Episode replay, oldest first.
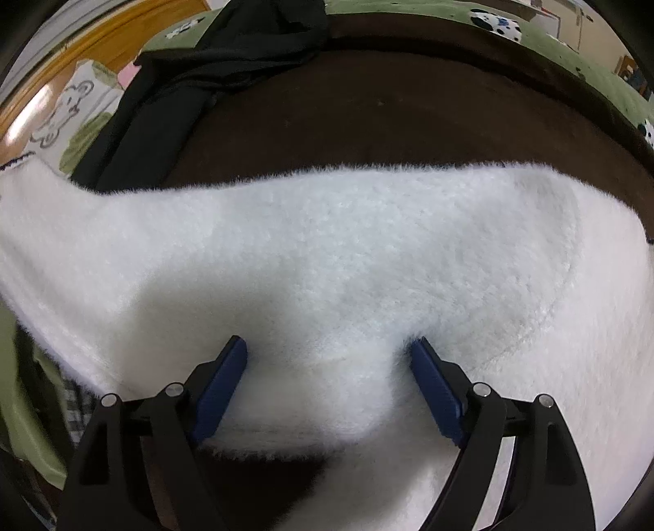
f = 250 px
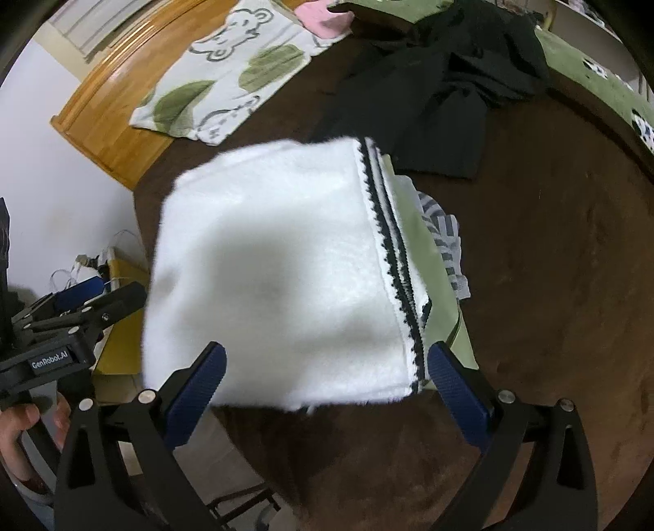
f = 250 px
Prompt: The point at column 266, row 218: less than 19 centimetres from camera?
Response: no

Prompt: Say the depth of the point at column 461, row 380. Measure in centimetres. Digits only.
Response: 8.0

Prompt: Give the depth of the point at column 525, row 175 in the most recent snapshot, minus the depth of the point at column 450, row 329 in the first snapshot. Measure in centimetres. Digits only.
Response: 16.4

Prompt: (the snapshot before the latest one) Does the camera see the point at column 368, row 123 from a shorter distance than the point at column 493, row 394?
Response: no

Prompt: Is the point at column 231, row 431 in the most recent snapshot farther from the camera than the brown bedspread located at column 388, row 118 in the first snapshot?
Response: yes

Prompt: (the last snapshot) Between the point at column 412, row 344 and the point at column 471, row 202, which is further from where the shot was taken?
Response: point at column 471, row 202

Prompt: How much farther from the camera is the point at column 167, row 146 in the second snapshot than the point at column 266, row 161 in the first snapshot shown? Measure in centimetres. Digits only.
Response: 44.1

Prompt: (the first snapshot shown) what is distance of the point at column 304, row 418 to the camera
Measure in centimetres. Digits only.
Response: 10.4

